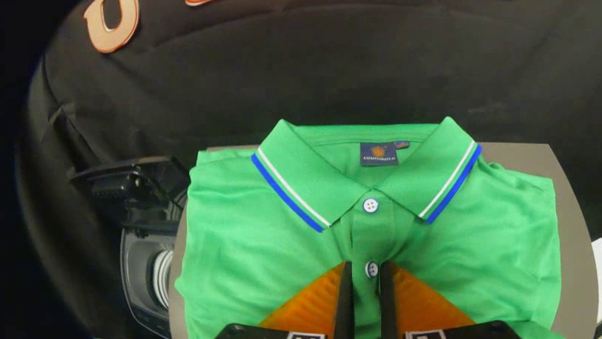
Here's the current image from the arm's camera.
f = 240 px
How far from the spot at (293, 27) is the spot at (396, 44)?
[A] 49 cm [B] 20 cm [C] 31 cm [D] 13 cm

B

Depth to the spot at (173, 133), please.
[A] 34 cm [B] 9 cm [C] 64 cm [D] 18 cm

C

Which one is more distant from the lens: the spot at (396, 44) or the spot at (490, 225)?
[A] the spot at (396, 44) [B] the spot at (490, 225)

A

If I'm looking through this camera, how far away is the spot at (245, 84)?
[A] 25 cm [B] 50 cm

B

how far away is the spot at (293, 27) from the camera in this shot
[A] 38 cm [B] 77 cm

A

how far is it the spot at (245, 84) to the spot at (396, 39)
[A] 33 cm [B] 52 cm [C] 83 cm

A

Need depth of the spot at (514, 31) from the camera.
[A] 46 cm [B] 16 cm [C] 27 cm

C

